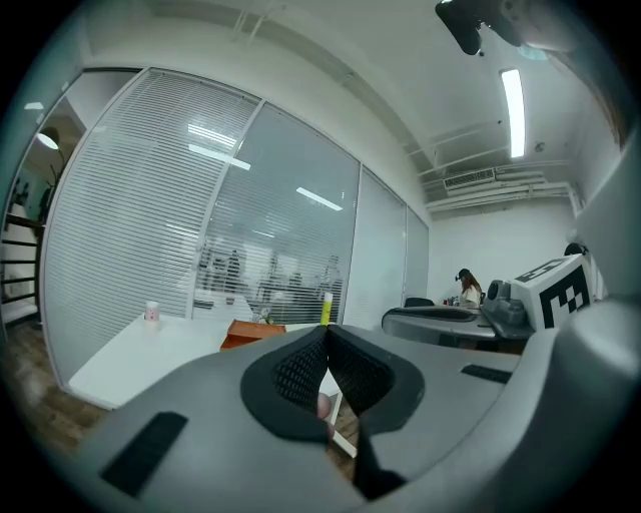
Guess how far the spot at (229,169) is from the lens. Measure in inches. 29.6 in.
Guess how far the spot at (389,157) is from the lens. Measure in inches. 71.7 in.
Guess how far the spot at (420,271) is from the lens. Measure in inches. 86.8 in.
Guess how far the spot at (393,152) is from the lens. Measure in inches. 75.4 in.
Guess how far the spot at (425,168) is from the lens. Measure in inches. 95.2 in.
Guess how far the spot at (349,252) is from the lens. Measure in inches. 50.0 in.
